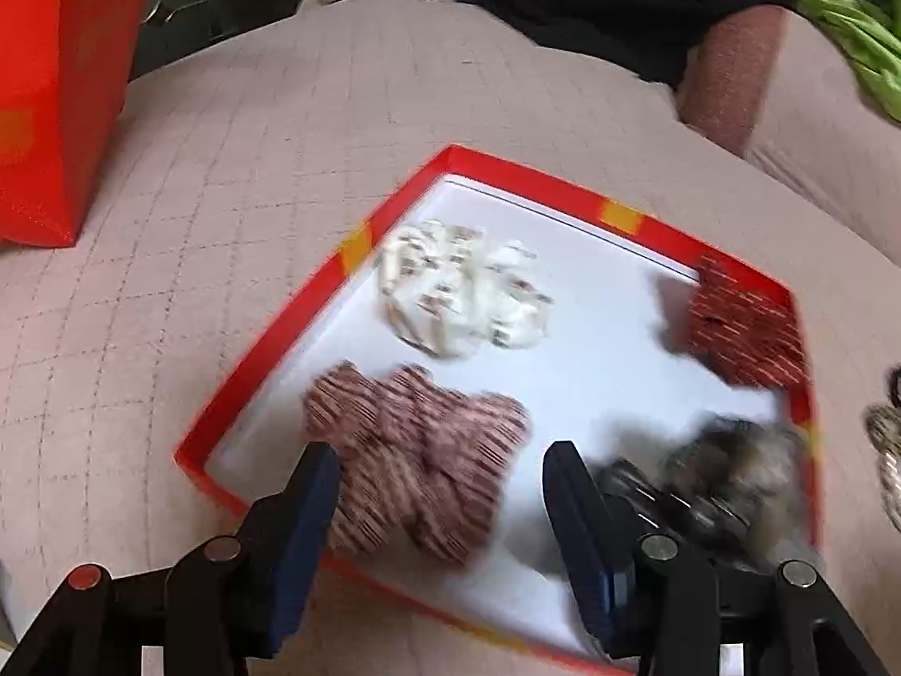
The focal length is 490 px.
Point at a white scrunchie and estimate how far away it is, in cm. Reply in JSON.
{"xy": [452, 291], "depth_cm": 20.6}
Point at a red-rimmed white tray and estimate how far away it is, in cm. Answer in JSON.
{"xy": [603, 385], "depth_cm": 23.4}
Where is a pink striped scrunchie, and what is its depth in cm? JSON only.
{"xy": [426, 453], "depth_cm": 16.7}
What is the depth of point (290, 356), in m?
0.218
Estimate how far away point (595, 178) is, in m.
0.382
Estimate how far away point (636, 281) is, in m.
0.290
